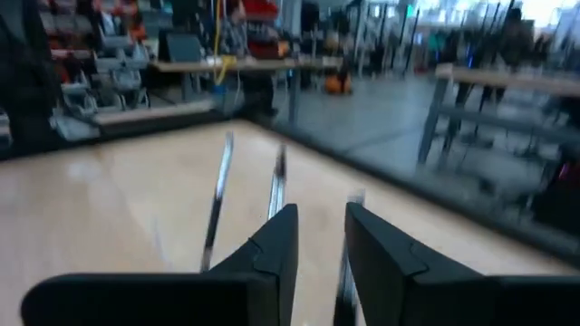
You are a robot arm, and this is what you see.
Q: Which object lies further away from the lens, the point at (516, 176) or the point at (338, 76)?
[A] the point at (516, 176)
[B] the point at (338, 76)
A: B
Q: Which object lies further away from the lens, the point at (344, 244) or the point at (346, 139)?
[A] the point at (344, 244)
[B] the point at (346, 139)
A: B
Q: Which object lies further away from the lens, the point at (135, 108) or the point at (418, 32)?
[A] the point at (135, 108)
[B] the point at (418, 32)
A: B
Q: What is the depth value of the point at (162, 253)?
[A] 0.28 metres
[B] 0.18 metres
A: A
